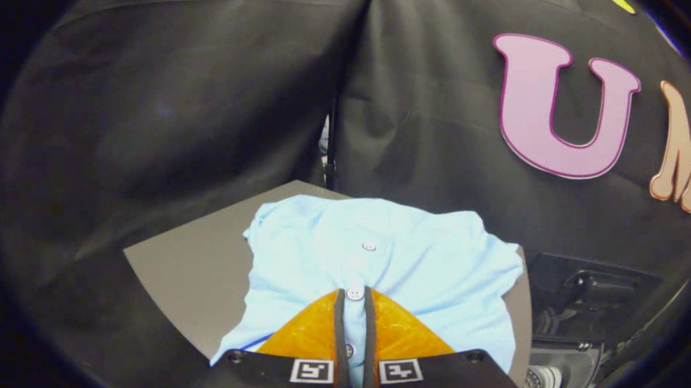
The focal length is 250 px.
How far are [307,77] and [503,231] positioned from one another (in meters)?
0.523

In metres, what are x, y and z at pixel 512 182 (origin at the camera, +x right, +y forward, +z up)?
(0.321, 0.403, 0.026)

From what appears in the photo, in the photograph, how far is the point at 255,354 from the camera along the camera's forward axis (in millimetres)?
65

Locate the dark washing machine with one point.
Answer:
[584, 299]

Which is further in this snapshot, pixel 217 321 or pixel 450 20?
pixel 450 20

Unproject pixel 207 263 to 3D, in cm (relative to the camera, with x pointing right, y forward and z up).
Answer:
(-12.8, 19.7, -7.2)

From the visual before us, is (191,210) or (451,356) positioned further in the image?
(191,210)

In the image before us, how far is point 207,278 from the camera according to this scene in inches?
7.05

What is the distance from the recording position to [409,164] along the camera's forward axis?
49.8 cm

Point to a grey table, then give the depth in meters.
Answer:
[188, 276], 0.177 meters

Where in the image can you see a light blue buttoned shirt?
(401, 253)

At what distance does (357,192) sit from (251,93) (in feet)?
1.102

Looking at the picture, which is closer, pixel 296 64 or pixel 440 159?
pixel 296 64

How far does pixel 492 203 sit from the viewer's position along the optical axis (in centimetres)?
44.0

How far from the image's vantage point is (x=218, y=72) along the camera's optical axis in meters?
0.275

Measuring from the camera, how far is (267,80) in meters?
0.341

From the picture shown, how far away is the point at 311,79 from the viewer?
0.404 m

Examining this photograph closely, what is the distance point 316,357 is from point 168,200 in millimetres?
344

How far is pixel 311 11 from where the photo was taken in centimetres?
31.1

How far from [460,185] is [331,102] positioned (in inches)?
12.99
